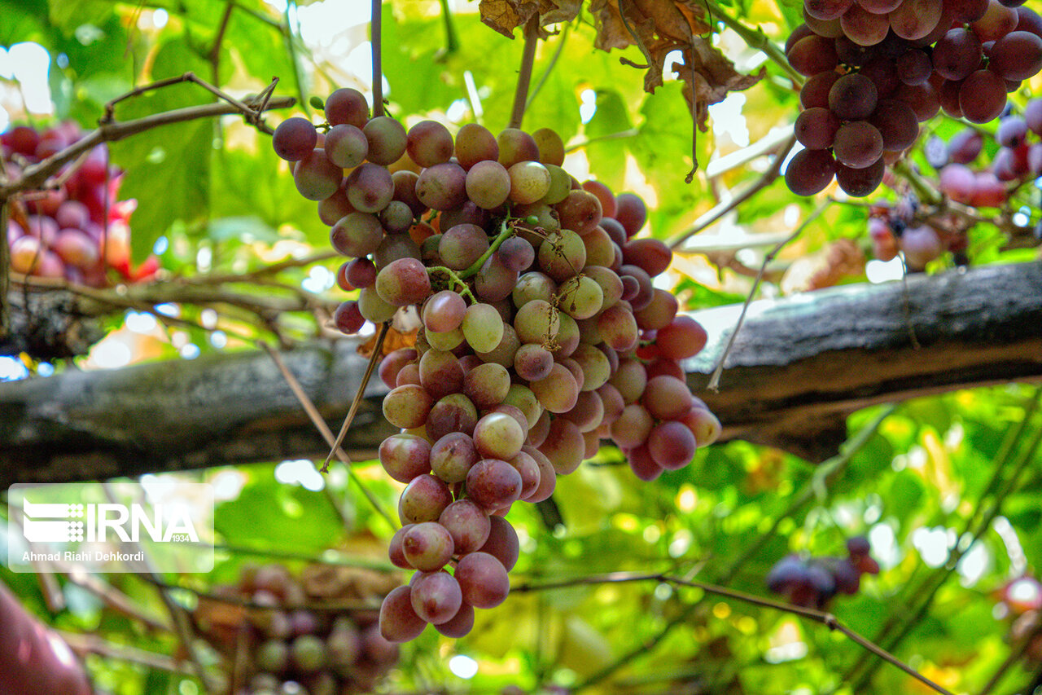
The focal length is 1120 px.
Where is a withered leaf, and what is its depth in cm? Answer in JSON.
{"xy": [710, 78], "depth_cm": 57.2}
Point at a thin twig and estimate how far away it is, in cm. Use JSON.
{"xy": [739, 597], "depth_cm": 61.1}
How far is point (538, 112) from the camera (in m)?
0.75
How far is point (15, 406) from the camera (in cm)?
85.1
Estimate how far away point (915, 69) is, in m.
0.52
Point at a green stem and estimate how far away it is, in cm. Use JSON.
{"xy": [524, 71], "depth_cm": 58.8}
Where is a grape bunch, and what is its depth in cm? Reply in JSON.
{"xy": [493, 335], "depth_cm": 47.6}
